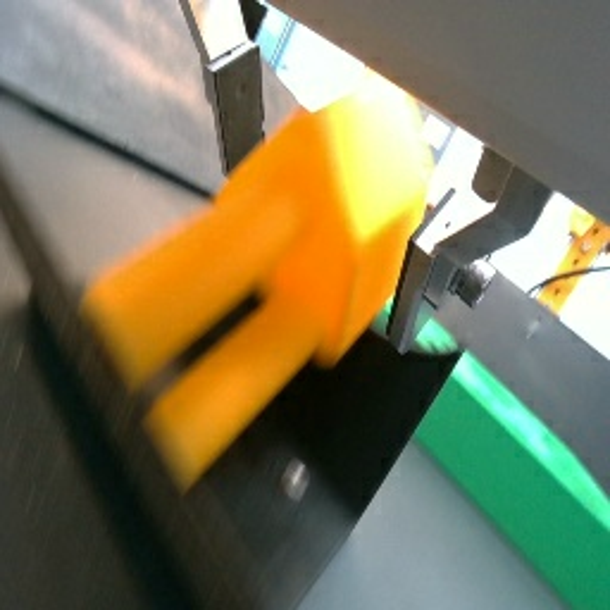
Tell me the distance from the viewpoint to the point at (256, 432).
Around 15 centimeters.
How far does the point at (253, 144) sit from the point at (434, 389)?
Estimated: 11 centimeters.
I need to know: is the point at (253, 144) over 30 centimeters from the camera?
no
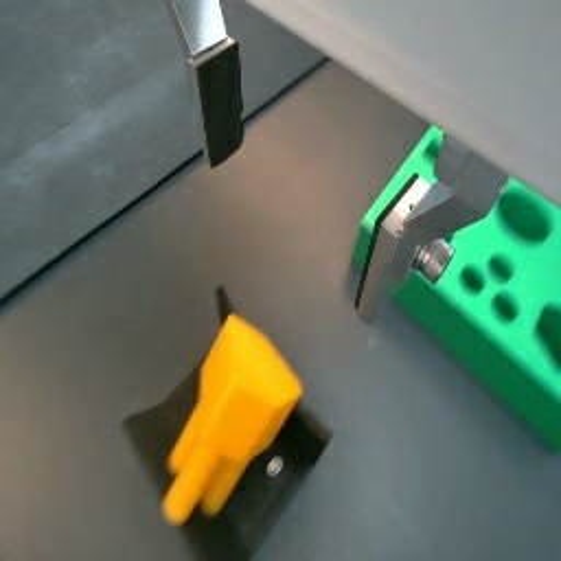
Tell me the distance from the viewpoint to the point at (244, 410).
Around 20 centimeters.
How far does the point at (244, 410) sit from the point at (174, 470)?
Estimated: 10 centimeters.
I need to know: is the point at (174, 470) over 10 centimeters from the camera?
yes
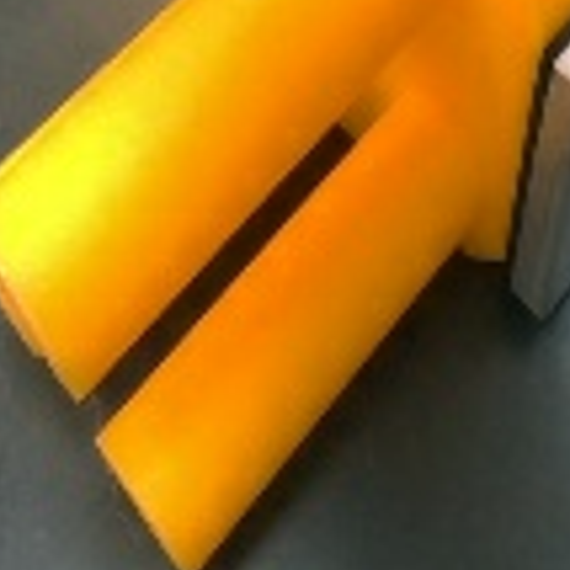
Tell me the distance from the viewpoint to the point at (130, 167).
Around 10 centimeters.
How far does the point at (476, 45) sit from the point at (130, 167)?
Estimated: 5 centimeters.
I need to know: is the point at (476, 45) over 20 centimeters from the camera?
no
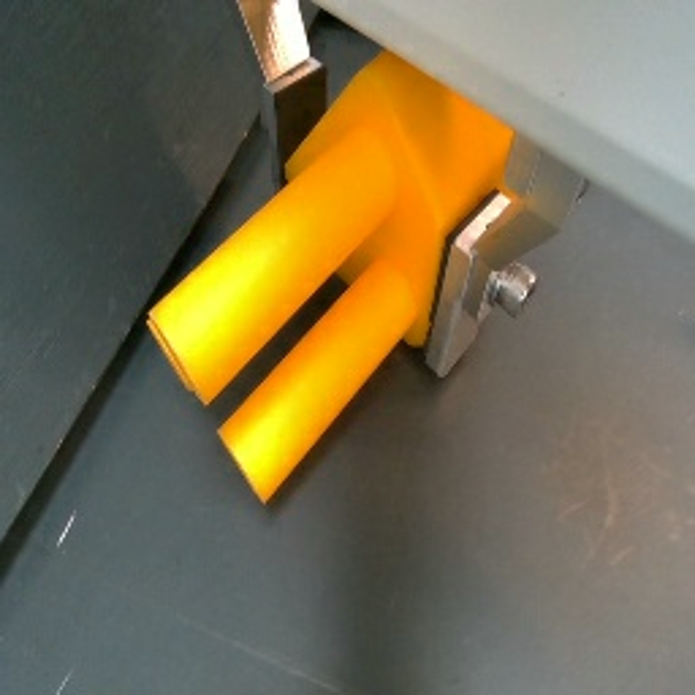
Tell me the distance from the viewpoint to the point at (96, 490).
Around 13 centimeters.
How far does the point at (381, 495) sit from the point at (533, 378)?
Estimated: 6 centimeters.
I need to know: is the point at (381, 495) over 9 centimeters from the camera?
yes
